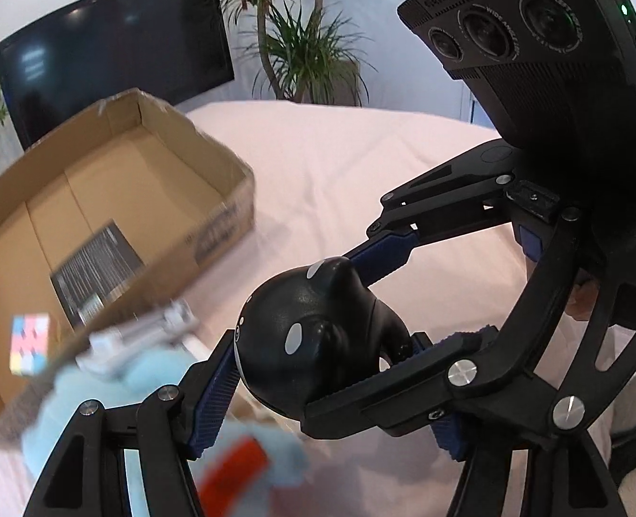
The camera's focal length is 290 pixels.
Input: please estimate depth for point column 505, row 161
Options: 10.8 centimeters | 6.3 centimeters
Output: 10.8 centimeters
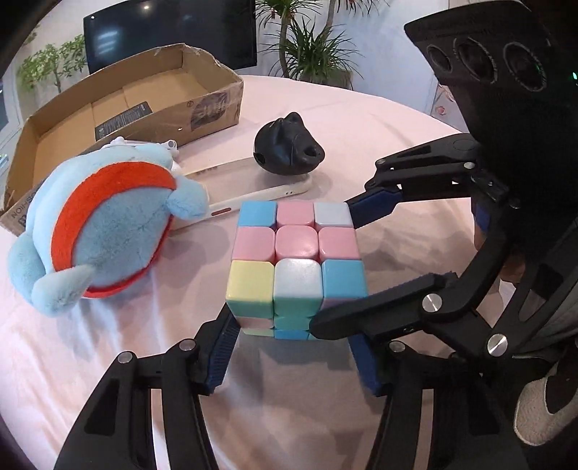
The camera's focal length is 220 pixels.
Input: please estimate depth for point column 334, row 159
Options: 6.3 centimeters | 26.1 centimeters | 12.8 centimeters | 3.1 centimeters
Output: 26.1 centimeters
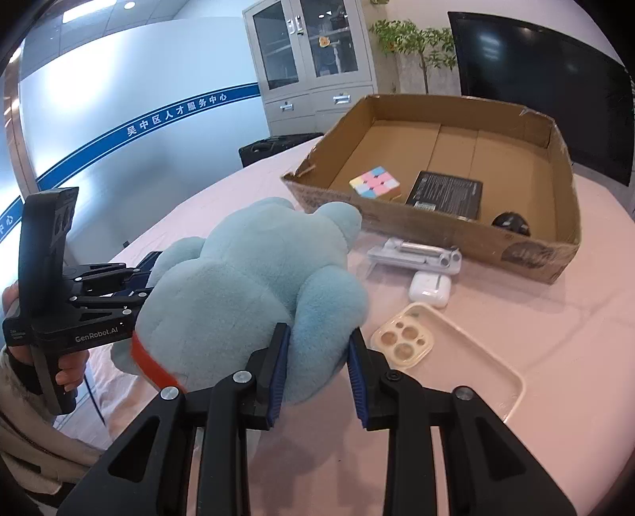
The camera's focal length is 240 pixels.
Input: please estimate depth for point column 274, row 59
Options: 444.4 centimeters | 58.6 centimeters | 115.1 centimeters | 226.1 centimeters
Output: 115.1 centimeters
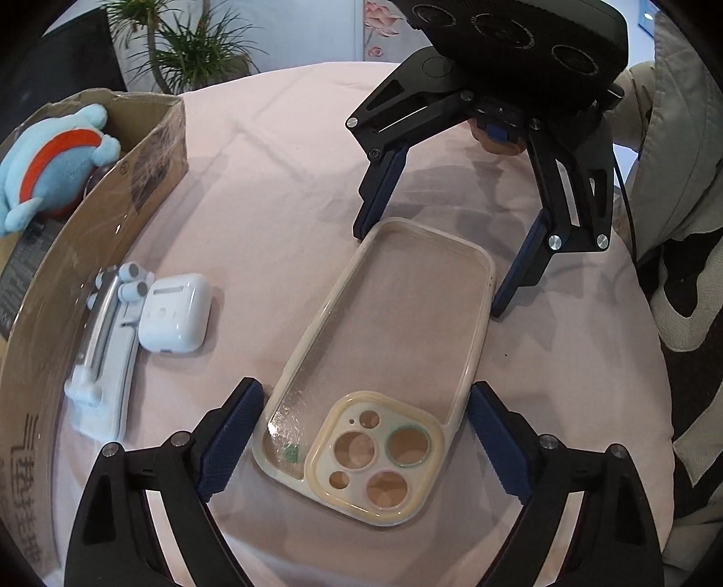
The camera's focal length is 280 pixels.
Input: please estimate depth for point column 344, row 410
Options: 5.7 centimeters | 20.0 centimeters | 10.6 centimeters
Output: 10.6 centimeters
